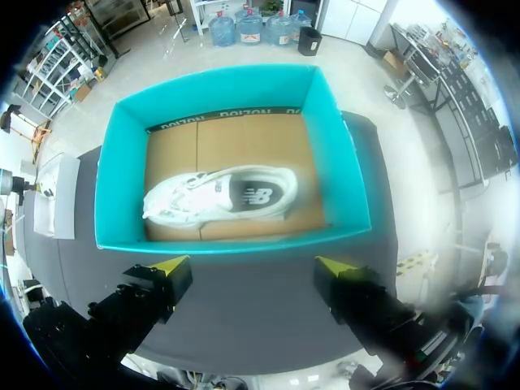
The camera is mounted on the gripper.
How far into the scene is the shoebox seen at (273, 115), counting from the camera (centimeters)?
roughly 36.5 centimeters
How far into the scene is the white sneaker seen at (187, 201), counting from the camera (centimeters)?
roughly 25.0 centimeters
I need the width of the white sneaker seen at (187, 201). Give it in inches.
roughly 2.9 inches
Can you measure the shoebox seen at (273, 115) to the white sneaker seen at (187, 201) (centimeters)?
roughly 27.0 centimeters
